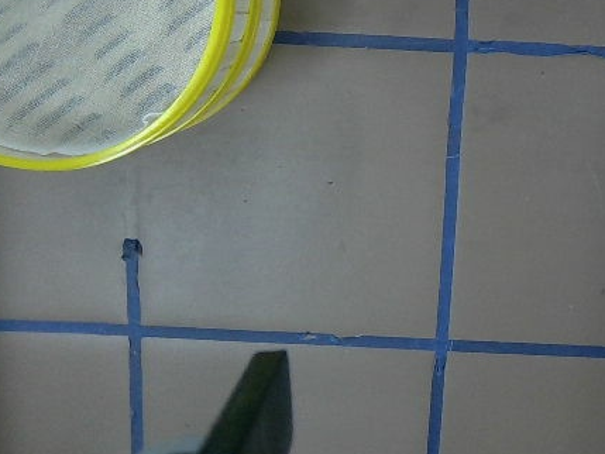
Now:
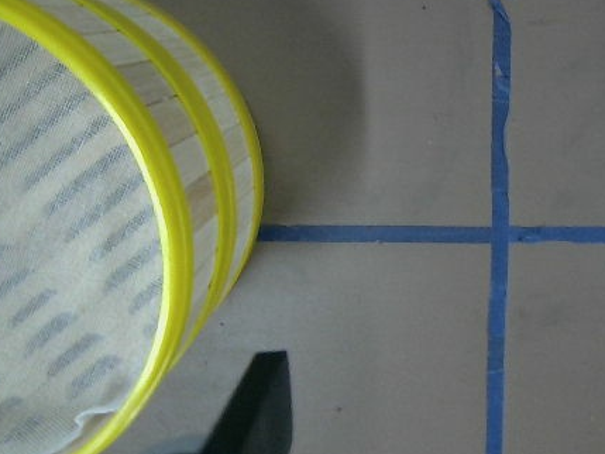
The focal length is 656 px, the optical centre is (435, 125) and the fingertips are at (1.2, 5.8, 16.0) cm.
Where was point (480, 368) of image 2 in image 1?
[441, 154]
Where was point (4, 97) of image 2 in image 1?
out of view
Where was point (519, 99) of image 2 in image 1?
out of view
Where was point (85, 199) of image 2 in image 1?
out of view
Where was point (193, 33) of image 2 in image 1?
out of view
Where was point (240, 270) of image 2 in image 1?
[261, 60]
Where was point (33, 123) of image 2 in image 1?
out of view
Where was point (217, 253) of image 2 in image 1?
[249, 14]
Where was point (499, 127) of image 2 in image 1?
out of view
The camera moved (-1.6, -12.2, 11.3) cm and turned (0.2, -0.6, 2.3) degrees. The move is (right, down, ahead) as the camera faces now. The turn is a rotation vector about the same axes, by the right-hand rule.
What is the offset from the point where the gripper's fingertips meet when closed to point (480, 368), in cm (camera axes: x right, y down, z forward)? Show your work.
Match in image 1: (441, 154)
Lens distortion: small
Corrected for the turn = (441, 154) rotated by (-0.2, 0.6, -2.3) degrees = (449, 156)
Shift in y = 156 - 368 = -212 px
Pixels from centre = 156 - 125 = 31 px
Depth = (focal length * move down - pixels from centre * move ahead) / shift = (656 * (-12.2) - 31 * 11.3) / (-212) = (-8003.2 - 350.3) / (-212) = -8353.5 / (-212) = 39.4 cm
Right of the camera = (x - centre x) * depth / focal length = (480 - 435) * 39.4 / 656 = 2.7 cm
Down from the camera = (y - centre y) * depth / focal length = (368 - 125) * 39.4 / 656 = 14.6 cm
Offset = (right, down, depth) - fingertips = (2.7, 14.6, 39.4) - (1.2, 5.8, 16.0) = (1.5, 8.8, 23.4) cm
Between the fingers? no
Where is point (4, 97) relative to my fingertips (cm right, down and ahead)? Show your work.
Match in image 1: out of view, so can't triangulate
Estimated depth ~ 27.5 cm
Right of the camera = (x - centre x) * depth / focal length = (4 - 435) * 27.5 / 656 = -18.1 cm
Down from the camera = (y - centre y) * depth / focal length = (97 - 125) * 27.5 / 656 = -1.2 cm
Offset = (right, down, depth) - fingertips = (-18.1, -1.2, 27.5) - (1.2, 5.8, 16.0) = (-19.3, -7.0, 11.5) cm
Between the fingers? no
